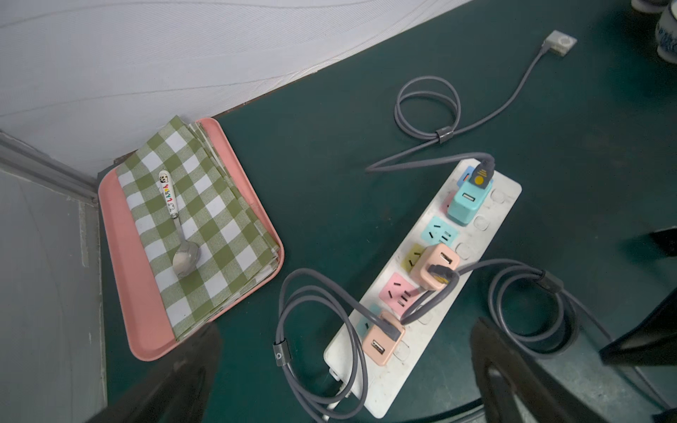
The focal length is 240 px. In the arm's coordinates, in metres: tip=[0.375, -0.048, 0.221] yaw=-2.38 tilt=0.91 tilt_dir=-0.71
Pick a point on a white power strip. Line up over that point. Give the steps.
White power strip: at (473, 238)
Spot straight below the gripper: (354, 327)
Error right in the picture ≈ 0.142 m
Error up in the picture ≈ 0.088 m
Picture right, in the arm's axes = (cos(yaw), sin(yaw)) = (cos(-2.38), sin(-2.38)) = (-0.724, -0.690)
Picture up, in the arm's axes = (-sin(yaw), cos(yaw)) = (0.690, -0.724)
Move = error right × picture right + error up × picture up = 0.142 × (-0.724, -0.690) + 0.088 × (0.690, -0.724) = (-0.042, -0.162) m
Goal = tip + move = (0.375, -0.048) + (-0.042, -0.162) = (0.333, -0.210) m
Distance to move = √((-0.042)² + (-0.162)²) = 0.167 m
Lined up already (within 0.02 m)? 0.167 ≥ 0.02, so no
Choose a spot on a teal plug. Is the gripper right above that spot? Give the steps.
Teal plug: at (471, 196)
Spot straight below the gripper: (354, 327)
Error right in the picture ≈ 0.129 m
Error up in the picture ≈ 0.118 m
Picture right, in the arm's axes = (cos(yaw), sin(yaw)) = (cos(-2.38), sin(-2.38)) = (-0.724, -0.690)
Picture up, in the arm's axes = (-sin(yaw), cos(yaw)) = (0.690, -0.724)
Move = error right × picture right + error up × picture up = 0.129 × (-0.724, -0.690) + 0.118 × (0.690, -0.724) = (-0.012, -0.174) m
Goal = tip + move = (0.375, -0.048) + (-0.012, -0.174) = (0.363, -0.222) m
Distance to move = √((-0.012)² + (-0.174)²) = 0.174 m
Lined up (within 0.02 m)? 0.174 ≥ 0.02, so no
